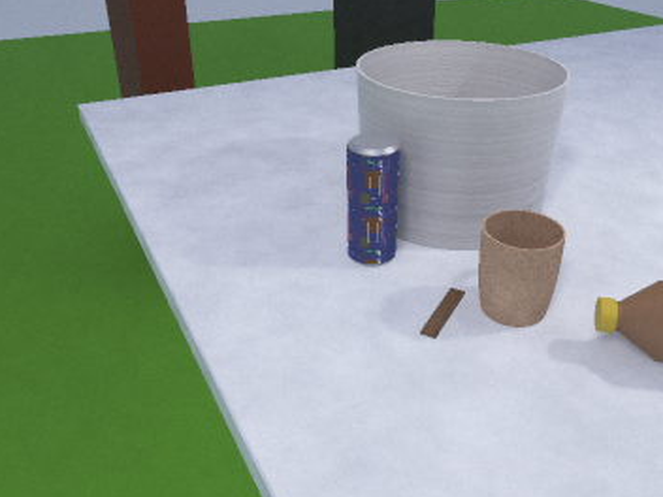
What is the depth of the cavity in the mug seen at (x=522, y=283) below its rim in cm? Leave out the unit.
8.4
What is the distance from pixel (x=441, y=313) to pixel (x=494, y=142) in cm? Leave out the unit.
18.1
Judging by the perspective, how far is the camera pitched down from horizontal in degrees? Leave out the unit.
31
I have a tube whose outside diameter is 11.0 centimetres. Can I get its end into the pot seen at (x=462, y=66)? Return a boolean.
true
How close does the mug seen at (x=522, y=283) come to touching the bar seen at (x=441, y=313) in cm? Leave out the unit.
1.7
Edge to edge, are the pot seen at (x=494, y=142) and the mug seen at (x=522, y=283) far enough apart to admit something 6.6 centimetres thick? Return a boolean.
false
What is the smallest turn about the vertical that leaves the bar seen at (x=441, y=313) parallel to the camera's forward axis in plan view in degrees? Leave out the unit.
30
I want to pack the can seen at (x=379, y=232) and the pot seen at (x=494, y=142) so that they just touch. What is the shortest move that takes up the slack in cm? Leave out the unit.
1.4
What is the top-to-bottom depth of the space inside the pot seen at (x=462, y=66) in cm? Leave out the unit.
16.9
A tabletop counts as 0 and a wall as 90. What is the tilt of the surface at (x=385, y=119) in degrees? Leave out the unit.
87
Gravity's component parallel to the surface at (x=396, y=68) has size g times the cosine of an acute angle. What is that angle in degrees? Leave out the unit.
3
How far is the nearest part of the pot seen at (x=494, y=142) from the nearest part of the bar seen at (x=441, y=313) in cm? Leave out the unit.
7.7
